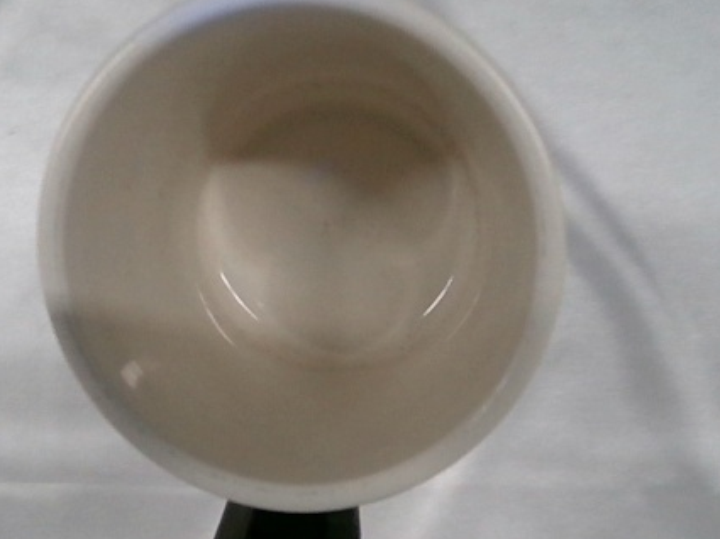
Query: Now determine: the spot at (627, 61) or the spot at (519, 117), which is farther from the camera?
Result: The spot at (627, 61)
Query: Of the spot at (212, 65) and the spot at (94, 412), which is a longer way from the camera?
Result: The spot at (94, 412)
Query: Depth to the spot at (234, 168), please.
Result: Approximately 19.5 centimeters
